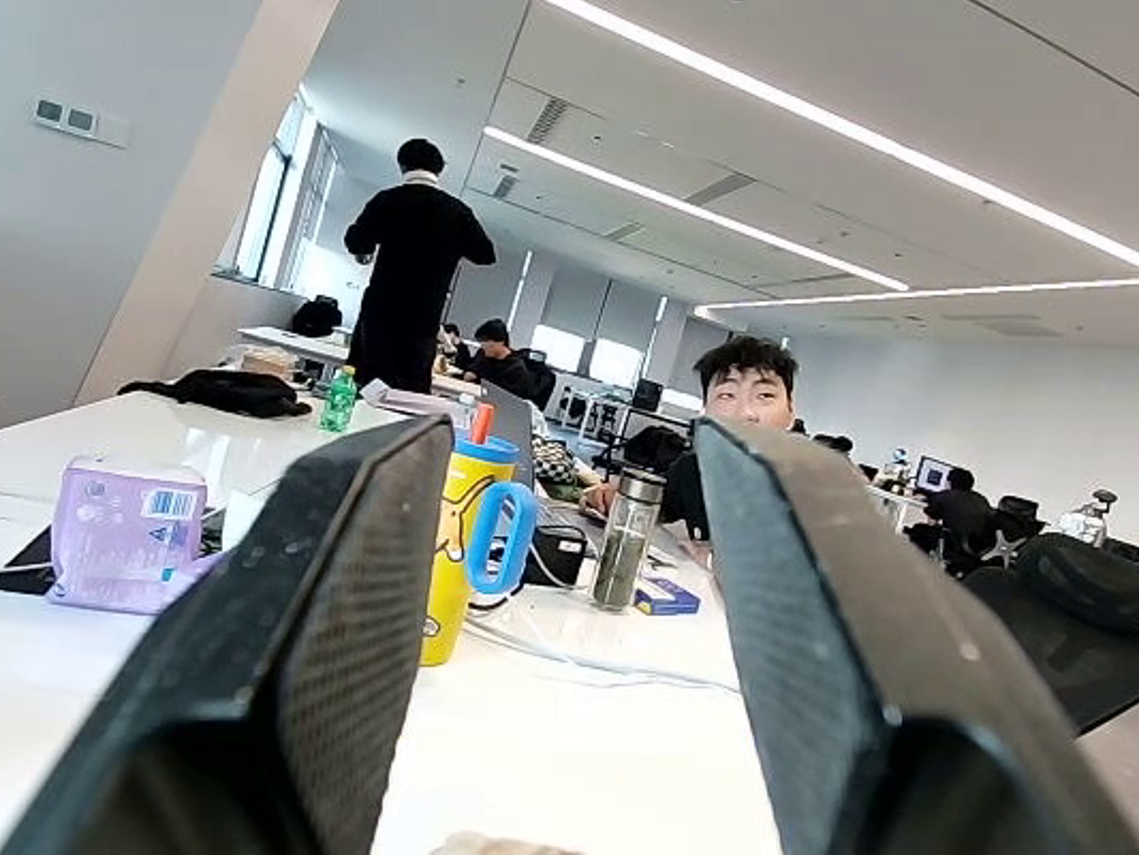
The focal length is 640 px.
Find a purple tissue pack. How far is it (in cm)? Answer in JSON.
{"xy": [129, 522], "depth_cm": 50.5}
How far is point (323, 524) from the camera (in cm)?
6.4
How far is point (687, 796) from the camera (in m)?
0.49
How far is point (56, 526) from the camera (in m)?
0.49
